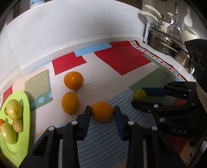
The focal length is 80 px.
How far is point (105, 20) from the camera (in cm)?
24.6
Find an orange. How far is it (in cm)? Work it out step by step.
Position in the image: (102, 111)
Opposite edges: (102, 101), (102, 122)
Size in pixels = 122 - 101 = 21 px
True size ~ 3.0 cm
Distance from the camera = focal length * true size / size in pixels = 80 * 3.0 / 21 = 11.4 cm
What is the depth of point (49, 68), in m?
0.210
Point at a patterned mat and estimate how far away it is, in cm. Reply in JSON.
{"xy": [122, 58], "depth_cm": 25.0}
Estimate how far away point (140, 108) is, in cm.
11.8
